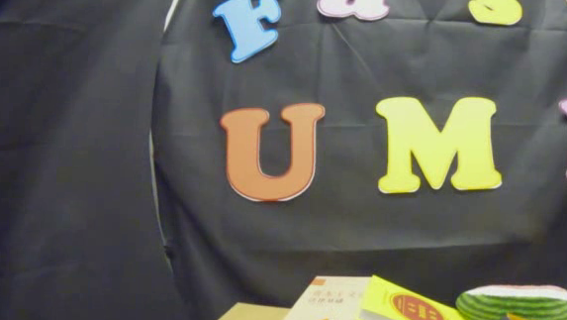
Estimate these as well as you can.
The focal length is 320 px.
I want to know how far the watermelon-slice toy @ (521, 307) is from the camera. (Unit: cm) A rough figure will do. That's 46 centimeters.
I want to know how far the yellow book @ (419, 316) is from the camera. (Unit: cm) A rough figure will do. That's 53 centimeters.
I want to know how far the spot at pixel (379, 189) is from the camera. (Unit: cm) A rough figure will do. That's 87 centimeters.
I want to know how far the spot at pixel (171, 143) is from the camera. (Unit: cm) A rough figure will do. That's 113 centimeters.
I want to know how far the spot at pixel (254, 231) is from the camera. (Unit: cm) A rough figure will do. That's 101 centimeters.
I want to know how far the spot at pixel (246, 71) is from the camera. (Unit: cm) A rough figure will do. That's 108 centimeters.
